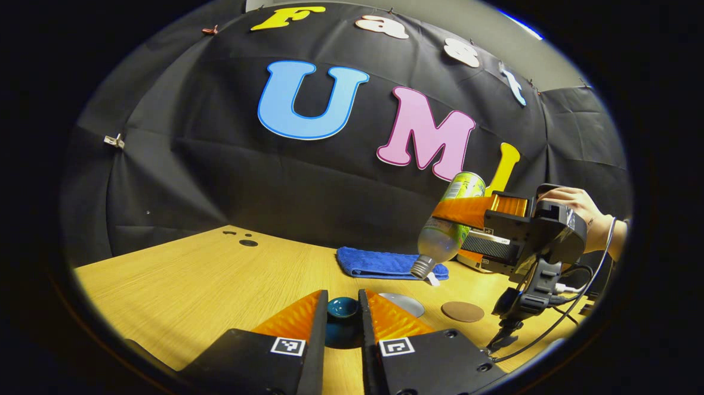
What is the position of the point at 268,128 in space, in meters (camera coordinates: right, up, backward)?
(-0.244, 0.233, -0.492)

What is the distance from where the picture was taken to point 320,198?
1.885ft

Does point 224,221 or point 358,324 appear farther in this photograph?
point 224,221

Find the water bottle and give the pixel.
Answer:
[447,227]

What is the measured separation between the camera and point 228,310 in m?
0.16

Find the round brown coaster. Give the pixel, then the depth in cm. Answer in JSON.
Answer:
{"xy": [462, 311], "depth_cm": 25.4}

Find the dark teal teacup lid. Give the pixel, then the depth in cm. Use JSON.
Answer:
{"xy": [342, 308], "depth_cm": 11.3}

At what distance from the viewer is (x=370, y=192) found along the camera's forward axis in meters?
0.60

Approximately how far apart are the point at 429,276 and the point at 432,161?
0.43 meters

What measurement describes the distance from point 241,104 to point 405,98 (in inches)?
21.27

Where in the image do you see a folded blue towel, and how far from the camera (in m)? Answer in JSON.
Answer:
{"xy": [380, 263], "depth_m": 0.464}

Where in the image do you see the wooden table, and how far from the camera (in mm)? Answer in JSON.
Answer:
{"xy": [201, 283], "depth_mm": 194}

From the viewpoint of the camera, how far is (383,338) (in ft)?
0.22

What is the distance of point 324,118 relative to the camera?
0.52m

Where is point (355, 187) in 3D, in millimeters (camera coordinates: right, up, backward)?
(10, 36, -586)

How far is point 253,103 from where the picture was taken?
0.46 m

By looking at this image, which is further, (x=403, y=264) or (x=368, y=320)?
(x=403, y=264)

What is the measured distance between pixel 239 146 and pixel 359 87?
0.44 metres

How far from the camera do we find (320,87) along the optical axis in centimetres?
50.5

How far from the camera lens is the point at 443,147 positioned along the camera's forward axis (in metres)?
0.62

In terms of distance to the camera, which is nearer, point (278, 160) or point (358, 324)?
point (358, 324)

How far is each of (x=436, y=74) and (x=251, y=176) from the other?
85.5cm
